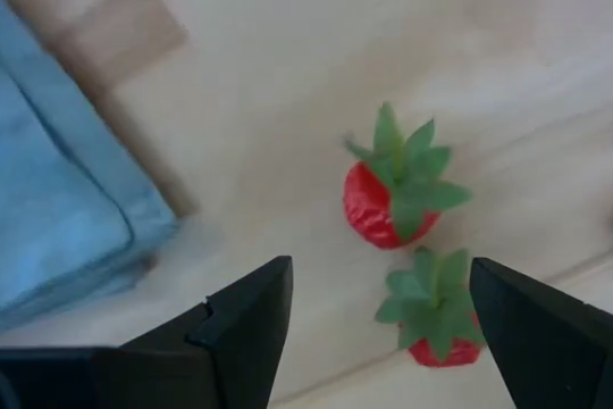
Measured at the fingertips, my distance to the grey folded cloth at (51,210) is 0.114 metres.
